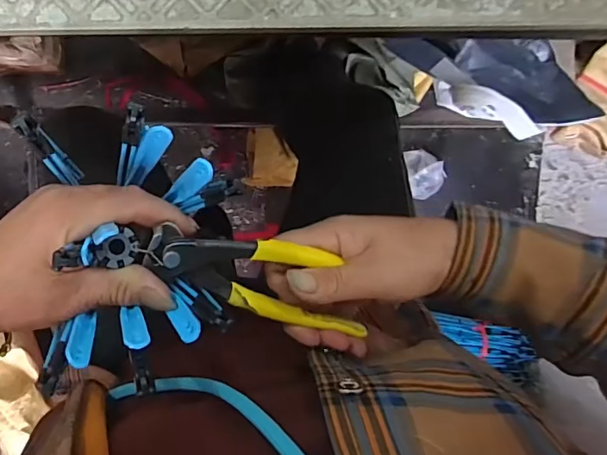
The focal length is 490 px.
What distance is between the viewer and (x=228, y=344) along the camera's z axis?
336 millimetres

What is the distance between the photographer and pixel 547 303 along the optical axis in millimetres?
306

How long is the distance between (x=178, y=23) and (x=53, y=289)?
6.30 inches

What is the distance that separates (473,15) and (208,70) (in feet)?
2.481

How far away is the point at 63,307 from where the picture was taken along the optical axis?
225 mm

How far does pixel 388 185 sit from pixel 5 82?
825 mm

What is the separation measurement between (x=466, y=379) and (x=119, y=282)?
0.185 meters

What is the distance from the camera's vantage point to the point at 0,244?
21.2 centimetres

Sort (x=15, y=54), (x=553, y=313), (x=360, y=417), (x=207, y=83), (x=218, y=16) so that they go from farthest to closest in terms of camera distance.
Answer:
(x=207, y=83) > (x=15, y=54) > (x=553, y=313) > (x=218, y=16) > (x=360, y=417)

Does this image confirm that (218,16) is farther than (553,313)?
No

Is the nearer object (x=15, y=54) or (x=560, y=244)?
(x=560, y=244)

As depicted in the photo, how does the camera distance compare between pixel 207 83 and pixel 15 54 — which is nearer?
pixel 15 54

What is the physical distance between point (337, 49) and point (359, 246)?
719mm

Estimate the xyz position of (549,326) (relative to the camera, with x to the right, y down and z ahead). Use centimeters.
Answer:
(13.6, 5.7, 31.3)

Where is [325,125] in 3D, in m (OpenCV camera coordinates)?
(0.021, -0.133, 0.662)

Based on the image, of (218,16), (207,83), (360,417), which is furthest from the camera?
(207,83)

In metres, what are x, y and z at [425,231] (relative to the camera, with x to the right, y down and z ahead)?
(0.067, 0.003, 0.306)

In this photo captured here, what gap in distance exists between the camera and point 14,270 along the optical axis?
0.211m

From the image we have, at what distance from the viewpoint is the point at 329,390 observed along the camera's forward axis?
255mm

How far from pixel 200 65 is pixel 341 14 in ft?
2.461

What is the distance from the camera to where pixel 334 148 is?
2.112 ft

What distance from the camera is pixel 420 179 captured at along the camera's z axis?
1.110m

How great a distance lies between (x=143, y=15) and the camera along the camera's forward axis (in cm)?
26.3
